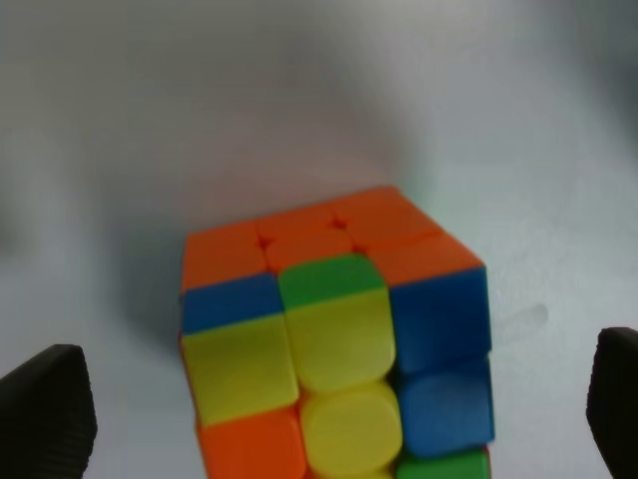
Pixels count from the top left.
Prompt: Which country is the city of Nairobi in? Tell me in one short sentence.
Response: Nairobi is in Kenya.

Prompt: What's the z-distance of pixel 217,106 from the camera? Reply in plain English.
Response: Estimated at 14.6 centimeters.

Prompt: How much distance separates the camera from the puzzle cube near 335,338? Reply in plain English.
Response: It's roughly 10.8 centimeters from the lens.

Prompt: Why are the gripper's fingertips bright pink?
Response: The fingertips at the edges of the photo are actually black, not bright pink.

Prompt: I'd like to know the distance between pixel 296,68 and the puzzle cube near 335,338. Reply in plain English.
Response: Roughly 7.1 centimeters.

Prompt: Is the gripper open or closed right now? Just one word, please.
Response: Open

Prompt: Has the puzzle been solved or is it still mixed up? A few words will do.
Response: Still mixed up

